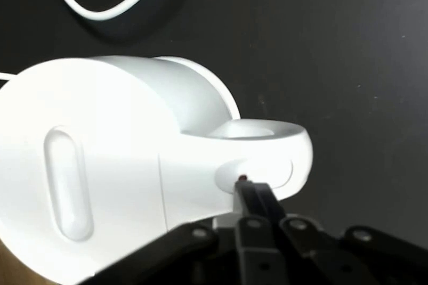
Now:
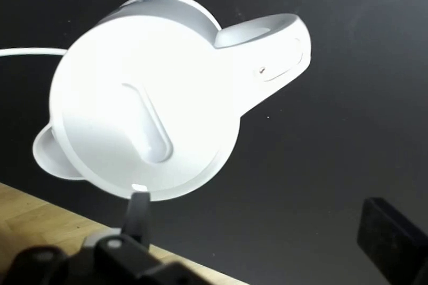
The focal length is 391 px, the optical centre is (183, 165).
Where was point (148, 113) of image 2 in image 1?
[77, 173]
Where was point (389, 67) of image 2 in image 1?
out of view
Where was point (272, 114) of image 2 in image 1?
hidden
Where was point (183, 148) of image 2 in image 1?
[106, 230]
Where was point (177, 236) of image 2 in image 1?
out of view
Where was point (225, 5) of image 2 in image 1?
[248, 89]
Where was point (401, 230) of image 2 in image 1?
on the gripper
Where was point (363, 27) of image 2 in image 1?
[403, 155]
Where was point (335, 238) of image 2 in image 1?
out of view
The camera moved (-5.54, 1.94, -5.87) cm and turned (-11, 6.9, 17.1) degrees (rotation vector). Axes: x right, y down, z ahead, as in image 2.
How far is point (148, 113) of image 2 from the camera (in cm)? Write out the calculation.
Match in image 1: (77, 173)
Lens distortion: small
With the camera's turn undone = (77, 173) rotated by (11, -6.9, -17.1) degrees = (20, 137)
Parallax in x = 20 - 148 = -128 px
Pixels from centre = 20 - 183 = -163 px
Depth = (focal length · move right - pixels from centre · move ahead) / parallax = (391 · (-5.54) - (-163) · (-5.87)) / (-128) = (-2166.14 - 956.81) / (-128) = -3122.95 / (-128) = 24.4 cm
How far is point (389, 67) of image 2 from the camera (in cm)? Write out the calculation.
Match in image 1: out of view, so can't triangulate
Depth by eye ≈ 40.6 cm
